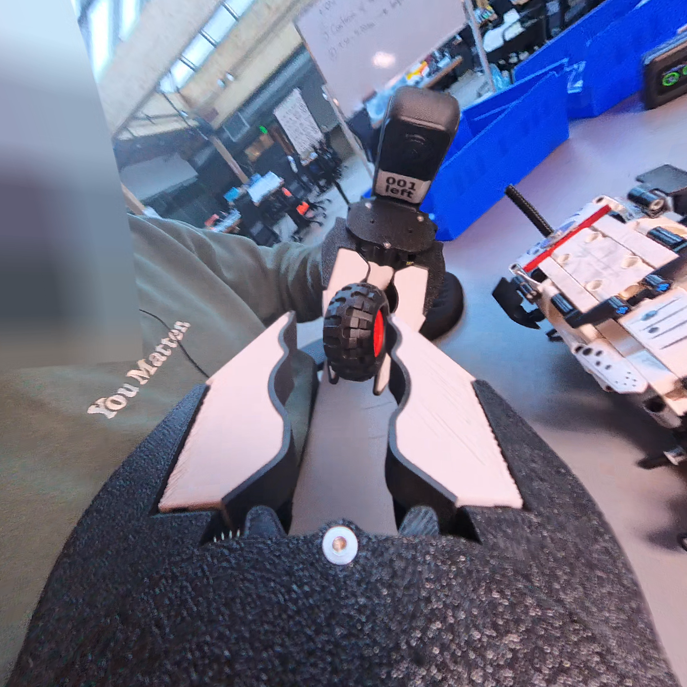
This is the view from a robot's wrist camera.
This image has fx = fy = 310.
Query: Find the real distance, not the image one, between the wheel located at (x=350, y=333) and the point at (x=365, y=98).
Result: 259.2 cm
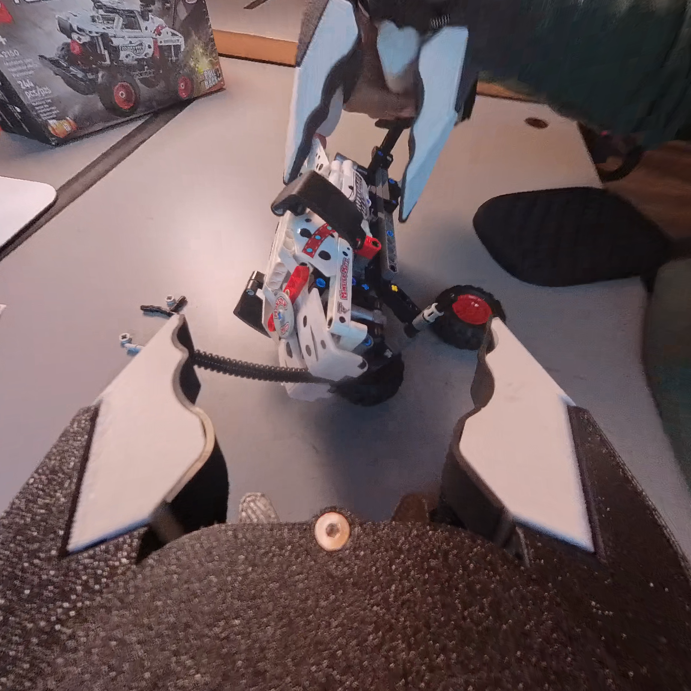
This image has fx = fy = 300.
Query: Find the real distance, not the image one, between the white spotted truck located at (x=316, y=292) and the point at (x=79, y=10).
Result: 46.7 cm
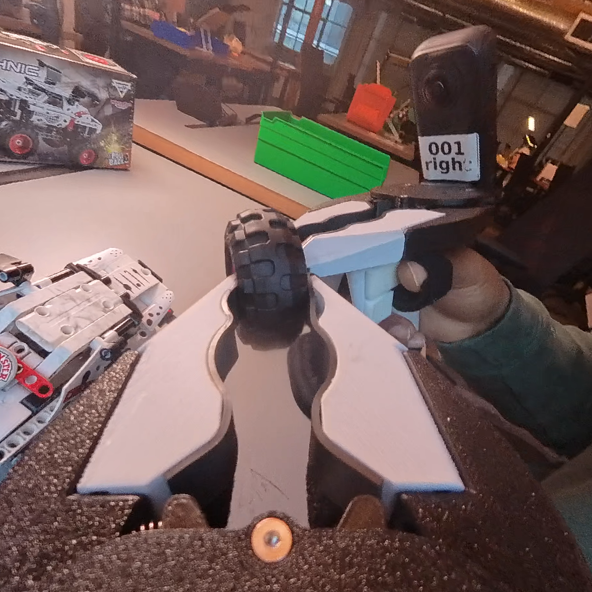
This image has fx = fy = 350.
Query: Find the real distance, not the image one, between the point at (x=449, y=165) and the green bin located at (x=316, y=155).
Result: 55.6 cm
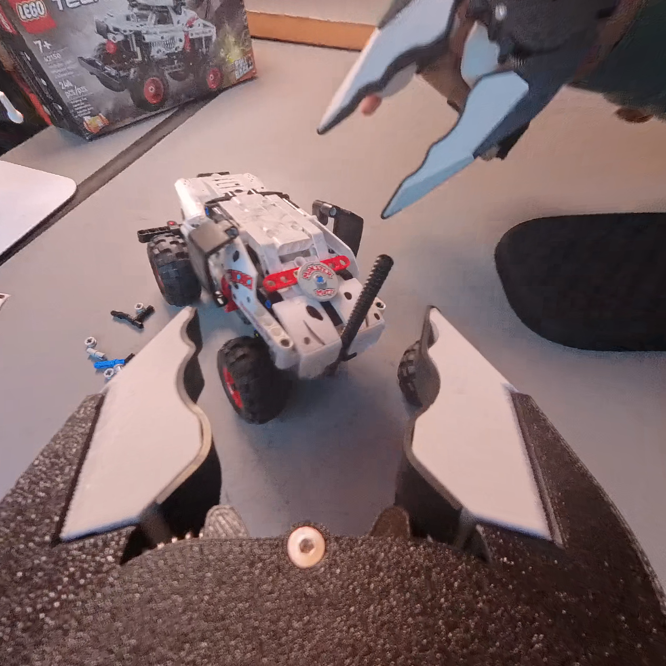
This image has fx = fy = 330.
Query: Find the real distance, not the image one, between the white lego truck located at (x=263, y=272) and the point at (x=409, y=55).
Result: 16.8 cm
